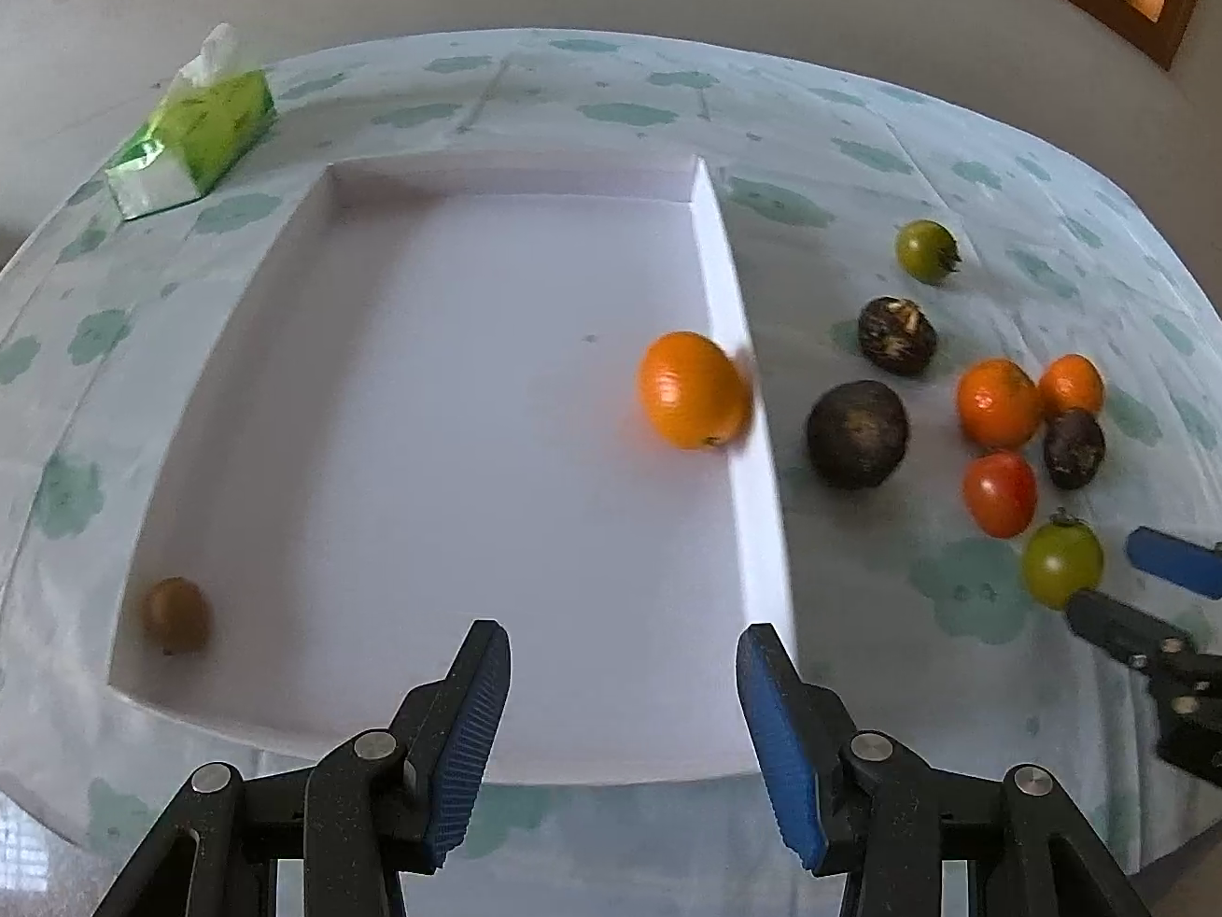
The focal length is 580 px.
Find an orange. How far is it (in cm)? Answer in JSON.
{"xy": [693, 388], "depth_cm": 18.2}
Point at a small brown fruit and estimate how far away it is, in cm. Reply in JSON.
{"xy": [176, 614], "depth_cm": 14.2}
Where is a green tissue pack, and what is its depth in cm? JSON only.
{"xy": [194, 139], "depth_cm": 26.8}
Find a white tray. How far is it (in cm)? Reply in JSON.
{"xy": [759, 507], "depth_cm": 17.7}
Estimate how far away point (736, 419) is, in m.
0.187
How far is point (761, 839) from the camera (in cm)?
14.4
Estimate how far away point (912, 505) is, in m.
0.204
